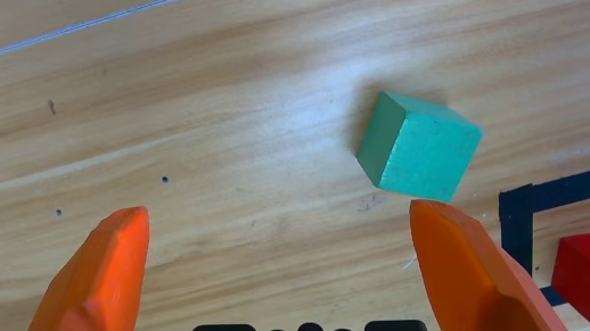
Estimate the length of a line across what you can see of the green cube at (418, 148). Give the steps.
Real size: about 5.3 cm
Endpoints: (367, 130), (467, 167)
Size in the image = sqrt((467 - 367)^2 + (167 - 130)^2) = 107 px
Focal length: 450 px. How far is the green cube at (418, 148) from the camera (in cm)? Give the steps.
Depth = focal length * real size / size in the image = 450 * 5.3 / 107 = 22.3 cm
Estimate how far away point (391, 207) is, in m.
0.270
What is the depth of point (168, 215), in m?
0.267
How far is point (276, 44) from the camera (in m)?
0.226
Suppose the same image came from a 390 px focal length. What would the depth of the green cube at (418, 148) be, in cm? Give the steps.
Depth = focal length * real size / size in the image = 390 * 5.3 / 107 = 19.3 cm
